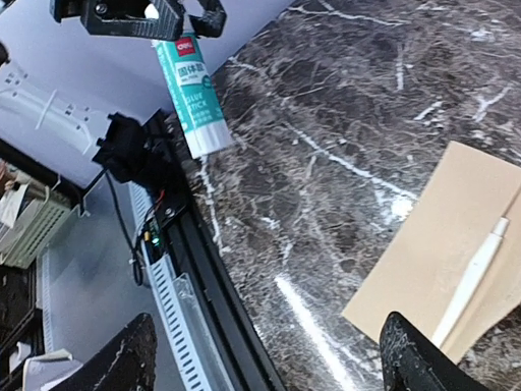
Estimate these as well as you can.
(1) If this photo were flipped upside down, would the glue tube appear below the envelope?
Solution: yes
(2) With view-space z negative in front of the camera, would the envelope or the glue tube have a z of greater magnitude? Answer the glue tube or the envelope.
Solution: the envelope
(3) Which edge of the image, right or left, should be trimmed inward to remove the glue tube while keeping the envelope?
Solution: left
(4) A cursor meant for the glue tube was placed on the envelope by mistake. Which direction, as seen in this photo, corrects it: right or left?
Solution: left
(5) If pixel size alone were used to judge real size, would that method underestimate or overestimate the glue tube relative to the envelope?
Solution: overestimate
